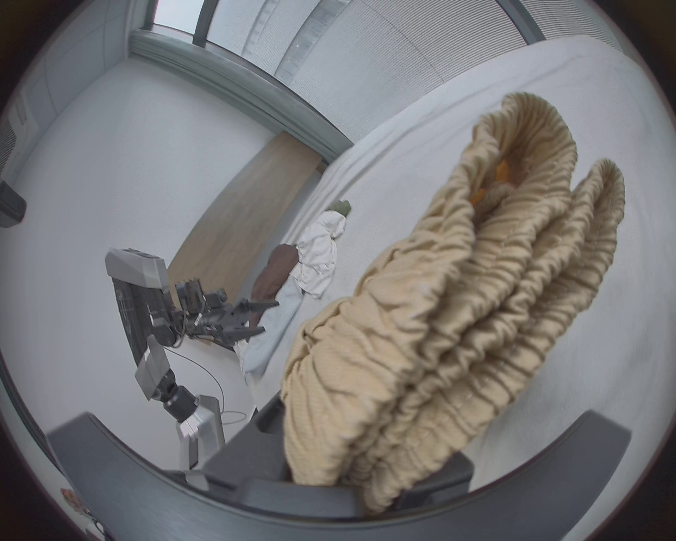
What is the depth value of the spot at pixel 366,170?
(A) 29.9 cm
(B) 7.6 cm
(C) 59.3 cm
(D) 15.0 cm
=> C
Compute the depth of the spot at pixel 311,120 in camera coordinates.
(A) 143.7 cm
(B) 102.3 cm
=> B
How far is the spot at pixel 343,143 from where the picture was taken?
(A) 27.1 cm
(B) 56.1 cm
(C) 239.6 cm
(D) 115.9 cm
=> D
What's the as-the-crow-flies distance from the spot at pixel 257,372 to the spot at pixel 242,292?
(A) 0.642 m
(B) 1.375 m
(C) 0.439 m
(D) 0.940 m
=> A
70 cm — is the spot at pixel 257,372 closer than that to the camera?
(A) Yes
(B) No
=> A
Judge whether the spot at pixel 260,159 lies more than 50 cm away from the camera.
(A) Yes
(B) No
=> A
